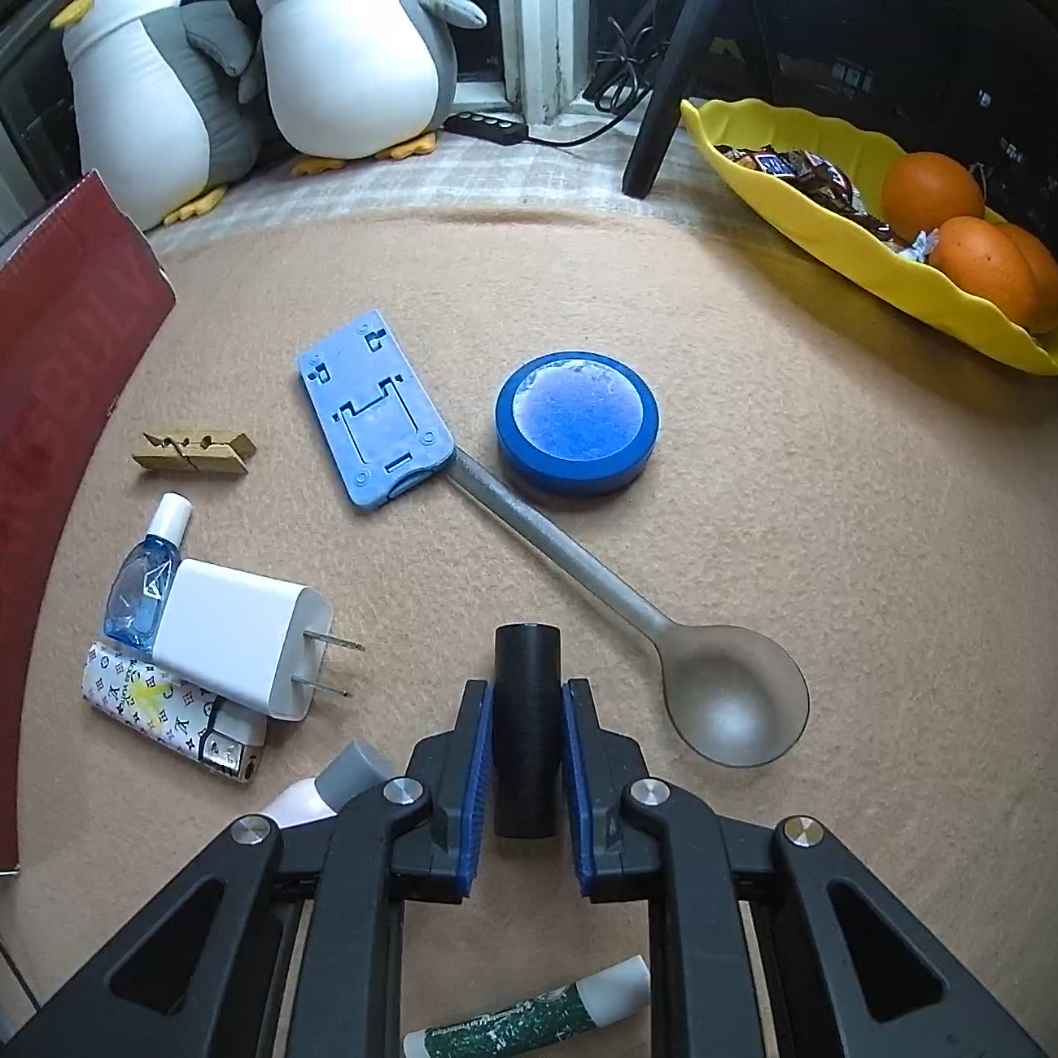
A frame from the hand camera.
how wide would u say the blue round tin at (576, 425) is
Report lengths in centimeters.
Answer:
4.9 cm
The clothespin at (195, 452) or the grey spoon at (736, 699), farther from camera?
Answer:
the clothespin
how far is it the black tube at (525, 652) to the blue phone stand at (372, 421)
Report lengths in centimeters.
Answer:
9.1 cm
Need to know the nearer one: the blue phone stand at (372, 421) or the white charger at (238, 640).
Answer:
the white charger
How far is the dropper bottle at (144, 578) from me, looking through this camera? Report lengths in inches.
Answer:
5.3 in
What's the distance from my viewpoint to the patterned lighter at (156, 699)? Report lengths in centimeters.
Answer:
12.1 cm
